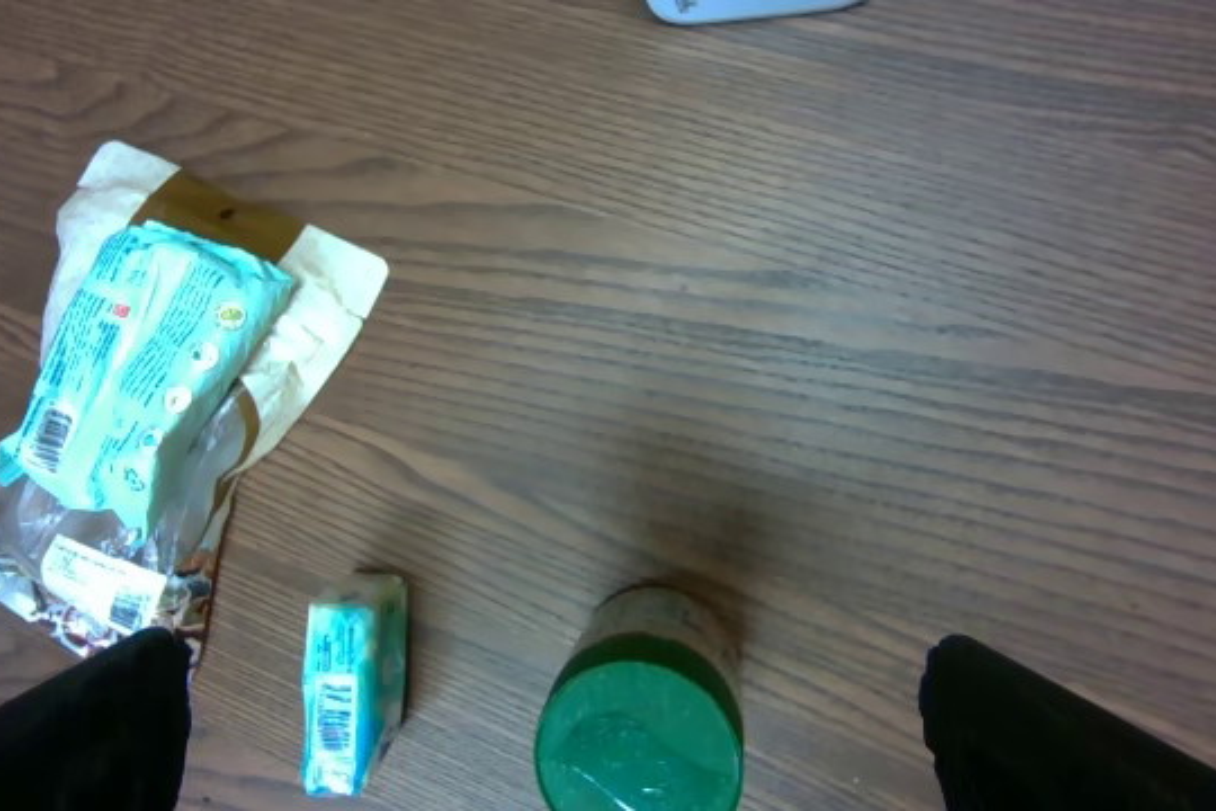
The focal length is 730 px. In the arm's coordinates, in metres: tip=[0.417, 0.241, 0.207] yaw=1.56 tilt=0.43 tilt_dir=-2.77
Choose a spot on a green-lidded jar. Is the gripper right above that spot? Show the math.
Green-lidded jar: at (638, 731)
Going straight down, the gripper lands at: (662, 471)
Error right in the picture ≈ -0.001 m
Error up in the picture ≈ -0.068 m
Picture right, in the arm's axes = (cos(yaw), sin(yaw)) = (cos(1.56), sin(1.56)) = (0.011, 1.000)
Picture up, in the arm's axes = (-sin(yaw), cos(yaw)) = (-1.000, 0.011)
Move = error right * picture right + error up * picture up = -0.001 * (0.011, 1.000) + (-0.068) * (-1.000, 0.011) = (0.068, -0.002) m
Target = tip + move = (0.417, 0.241) + (0.068, -0.002) = (0.485, 0.239) m
Length of the move = sqrt(0.068^2 + (-0.002)^2) = 0.068 m
Lined up (within 0.02 m)? 0.068 >= 0.02, so no
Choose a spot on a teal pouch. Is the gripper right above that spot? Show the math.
Teal pouch: at (179, 302)
Going straight down, the gripper lands at: (662, 471)
Error right in the picture ≈ -0.193 m
Error up in the picture ≈ 0.068 m
Picture right, in the arm's axes = (cos(yaw), sin(yaw)) = (cos(1.56), sin(1.56)) = (0.011, 1.000)
Picture up, in the arm's axes = (-sin(yaw), cos(yaw)) = (-1.000, 0.011)
Move = error right * picture right + error up * picture up = -0.193 * (0.011, 1.000) + 0.068 * (-1.000, 0.011) = (-0.070, -0.192) m
Target = tip + move = (0.417, 0.241) + (-0.070, -0.192) = (0.347, 0.049) m
Length of the move = sqrt((-0.070)^2 + (-0.192)^2) = 0.204 m
Lined up (within 0.02 m)? 0.204 >= 0.02, so no
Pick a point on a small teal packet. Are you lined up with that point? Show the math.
Small teal packet: at (352, 676)
Going straight down, the gripper lands at: (662, 471)
Error right in the picture ≈ -0.114 m
Error up in the picture ≈ -0.076 m
Picture right, in the arm's axes = (cos(yaw), sin(yaw)) = (cos(1.56), sin(1.56)) = (0.011, 1.000)
Picture up, in the arm's axes = (-sin(yaw), cos(yaw)) = (-1.000, 0.011)
Move = error right * picture right + error up * picture up = -0.114 * (0.011, 1.000) + (-0.076) * (-1.000, 0.011) = (0.075, -0.115) m
Target = tip + move = (0.417, 0.241) + (0.075, -0.115) = (0.492, 0.126) m
Length of the move = sqrt(0.075^2 + (-0.115)^2) = 0.137 m
Lined up (within 0.02 m)? 0.137 >= 0.02, so no
